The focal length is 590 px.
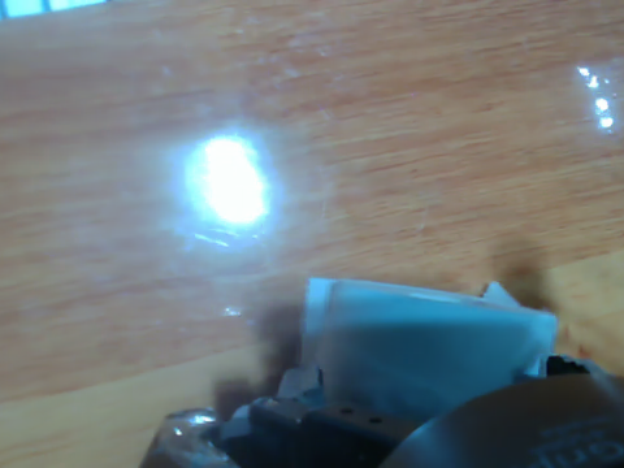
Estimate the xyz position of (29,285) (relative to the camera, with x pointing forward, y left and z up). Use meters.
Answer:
(0.257, 0.121, -0.022)

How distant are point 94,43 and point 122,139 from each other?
44 millimetres

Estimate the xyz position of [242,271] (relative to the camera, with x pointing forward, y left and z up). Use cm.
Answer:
(26.7, 3.1, -1.7)

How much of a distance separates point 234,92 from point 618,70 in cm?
19.0

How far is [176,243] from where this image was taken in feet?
0.868

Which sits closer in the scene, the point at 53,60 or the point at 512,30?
the point at 53,60

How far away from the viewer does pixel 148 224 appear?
0.264m

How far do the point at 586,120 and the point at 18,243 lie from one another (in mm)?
270

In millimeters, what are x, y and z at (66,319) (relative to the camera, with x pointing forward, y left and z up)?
(258, 106, -37)

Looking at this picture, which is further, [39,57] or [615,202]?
[615,202]

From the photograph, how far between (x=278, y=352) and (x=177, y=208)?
7.9 centimetres

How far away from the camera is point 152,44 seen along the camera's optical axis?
26.8 centimetres

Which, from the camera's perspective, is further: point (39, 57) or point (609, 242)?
point (609, 242)

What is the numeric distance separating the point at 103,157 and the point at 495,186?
182mm

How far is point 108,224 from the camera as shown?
262 millimetres

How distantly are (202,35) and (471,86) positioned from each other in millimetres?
128

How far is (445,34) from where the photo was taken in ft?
0.926

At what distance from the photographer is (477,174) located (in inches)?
11.04

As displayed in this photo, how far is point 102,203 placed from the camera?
262 mm

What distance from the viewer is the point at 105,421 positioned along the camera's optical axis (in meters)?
0.257

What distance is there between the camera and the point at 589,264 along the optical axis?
28.4 centimetres
